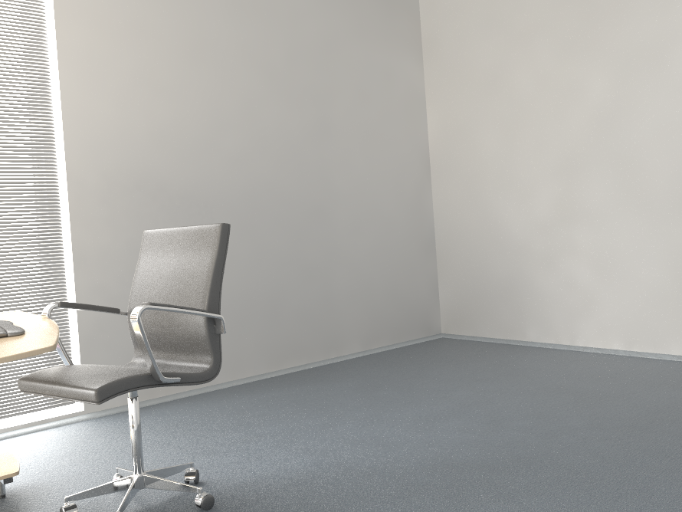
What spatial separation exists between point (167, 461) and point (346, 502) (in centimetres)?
100

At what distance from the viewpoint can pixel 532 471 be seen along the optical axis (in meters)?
2.66

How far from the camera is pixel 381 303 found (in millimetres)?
5477

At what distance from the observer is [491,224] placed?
5437mm

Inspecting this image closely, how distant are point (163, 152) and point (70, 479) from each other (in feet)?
6.88

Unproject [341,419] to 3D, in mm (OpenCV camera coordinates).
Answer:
(2, 852, 3563)

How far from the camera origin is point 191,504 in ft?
8.40

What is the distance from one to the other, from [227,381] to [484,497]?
8.06 ft

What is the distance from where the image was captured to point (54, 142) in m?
3.91

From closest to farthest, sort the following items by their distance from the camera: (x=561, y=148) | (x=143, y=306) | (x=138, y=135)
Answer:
(x=143, y=306) → (x=138, y=135) → (x=561, y=148)

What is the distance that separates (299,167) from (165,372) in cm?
279

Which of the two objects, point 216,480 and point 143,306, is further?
point 216,480

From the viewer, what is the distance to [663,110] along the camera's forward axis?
4344mm

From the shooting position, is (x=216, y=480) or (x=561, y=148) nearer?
(x=216, y=480)

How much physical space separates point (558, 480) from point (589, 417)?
33.7 inches

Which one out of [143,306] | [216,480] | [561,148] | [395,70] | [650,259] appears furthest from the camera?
[395,70]

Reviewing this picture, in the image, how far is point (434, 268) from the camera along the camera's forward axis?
19.3 ft

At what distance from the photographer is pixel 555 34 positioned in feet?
16.0

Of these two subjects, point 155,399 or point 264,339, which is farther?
point 264,339

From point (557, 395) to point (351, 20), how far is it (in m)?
3.25

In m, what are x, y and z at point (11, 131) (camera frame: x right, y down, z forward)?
(-1.84, -0.69, 3.76)

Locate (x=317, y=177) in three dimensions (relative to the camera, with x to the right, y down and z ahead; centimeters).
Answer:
(-18, -59, 507)

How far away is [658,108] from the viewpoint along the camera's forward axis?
436 centimetres
